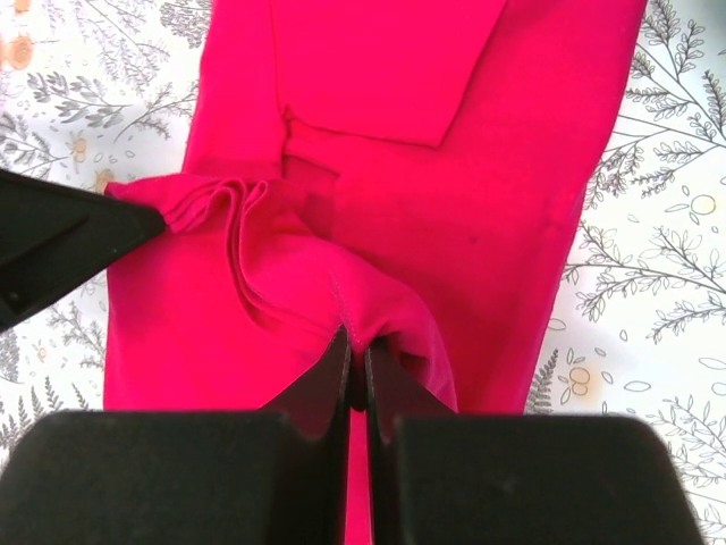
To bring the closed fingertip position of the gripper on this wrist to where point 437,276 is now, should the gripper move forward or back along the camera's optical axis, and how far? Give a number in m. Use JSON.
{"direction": "forward", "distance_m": 0.078}

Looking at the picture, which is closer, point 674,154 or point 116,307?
point 674,154

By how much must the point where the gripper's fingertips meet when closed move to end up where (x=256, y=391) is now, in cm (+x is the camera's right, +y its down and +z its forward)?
(-4.9, 3.5, 6.3)

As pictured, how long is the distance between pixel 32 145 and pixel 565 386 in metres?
0.415

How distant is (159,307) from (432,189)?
15.5 centimetres

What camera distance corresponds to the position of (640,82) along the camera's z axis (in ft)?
0.661

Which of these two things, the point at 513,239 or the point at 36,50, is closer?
the point at 513,239

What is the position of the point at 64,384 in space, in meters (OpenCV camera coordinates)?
(-0.230, 0.082, 0.339)

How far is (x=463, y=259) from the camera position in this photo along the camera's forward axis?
0.223 metres

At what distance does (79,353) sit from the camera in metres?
0.333

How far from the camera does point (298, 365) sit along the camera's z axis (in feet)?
0.659

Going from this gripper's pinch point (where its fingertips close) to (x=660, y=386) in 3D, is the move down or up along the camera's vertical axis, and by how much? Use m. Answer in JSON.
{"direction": "down", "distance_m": 0.031}

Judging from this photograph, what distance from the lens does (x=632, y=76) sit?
20.3 cm

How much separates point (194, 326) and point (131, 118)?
7.05 inches

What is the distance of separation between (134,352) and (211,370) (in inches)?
2.01

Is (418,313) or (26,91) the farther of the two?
(26,91)

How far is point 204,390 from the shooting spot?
0.224 meters

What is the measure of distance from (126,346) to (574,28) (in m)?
0.274

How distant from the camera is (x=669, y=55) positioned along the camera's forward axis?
197 mm

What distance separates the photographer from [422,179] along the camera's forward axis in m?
0.229

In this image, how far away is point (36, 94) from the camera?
0.345 m

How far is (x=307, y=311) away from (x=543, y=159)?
5.29 inches

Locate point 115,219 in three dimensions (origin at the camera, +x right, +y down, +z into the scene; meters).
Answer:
(-0.118, -0.027, 0.210)

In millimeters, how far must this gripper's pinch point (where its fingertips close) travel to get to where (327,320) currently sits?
12

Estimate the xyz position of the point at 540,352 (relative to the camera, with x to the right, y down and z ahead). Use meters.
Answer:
(0.087, 0.037, 0.219)

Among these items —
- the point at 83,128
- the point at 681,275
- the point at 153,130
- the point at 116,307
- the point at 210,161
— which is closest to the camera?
the point at 681,275

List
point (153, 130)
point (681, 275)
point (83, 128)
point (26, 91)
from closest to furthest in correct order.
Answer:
point (681, 275)
point (153, 130)
point (83, 128)
point (26, 91)
